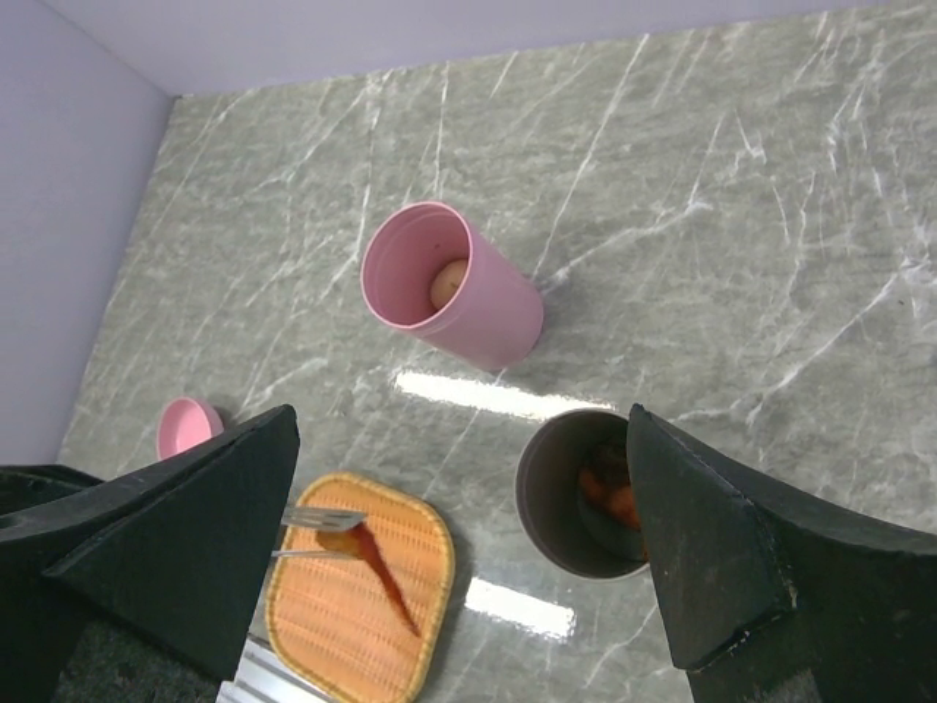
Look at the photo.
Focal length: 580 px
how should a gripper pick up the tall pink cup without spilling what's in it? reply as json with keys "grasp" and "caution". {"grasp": "close gently around the outside of the cup's sides", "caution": "keep it upright and lift slowly so the contents stay inside"}
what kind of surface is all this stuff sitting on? it's a grey-green surface with white marble-like veins.
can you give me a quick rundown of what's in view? there's a tall pink cup with a roundish tan thing inside, a dark grey cup with reddish-brown things in it, and a much smaller pink container off to the left. an orange tray with a woven look sits near the gripper, with a slim orange-red item at the gripper's metal tips.
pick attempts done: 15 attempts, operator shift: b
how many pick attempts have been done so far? 15 pick attempts have been done so far.
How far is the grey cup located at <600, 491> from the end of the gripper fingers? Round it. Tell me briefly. 36 centimeters from the fingertips.
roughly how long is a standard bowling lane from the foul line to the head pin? it's 60 feet, or about 18.3 metres.
